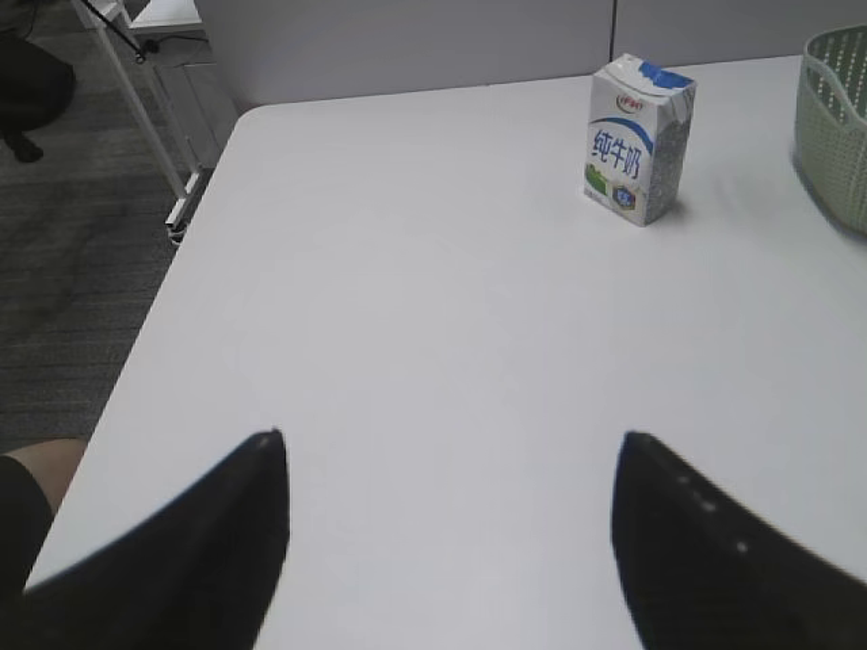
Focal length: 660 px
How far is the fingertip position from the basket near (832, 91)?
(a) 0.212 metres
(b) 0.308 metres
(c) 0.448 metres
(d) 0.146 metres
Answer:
(c)
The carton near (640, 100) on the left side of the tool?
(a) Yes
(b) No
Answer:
(b)
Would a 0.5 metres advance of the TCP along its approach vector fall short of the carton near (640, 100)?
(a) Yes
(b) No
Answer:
(b)
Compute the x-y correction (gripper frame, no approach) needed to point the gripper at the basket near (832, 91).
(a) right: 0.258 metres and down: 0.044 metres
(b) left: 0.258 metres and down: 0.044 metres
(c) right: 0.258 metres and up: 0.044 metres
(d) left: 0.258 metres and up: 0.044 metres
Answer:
(c)
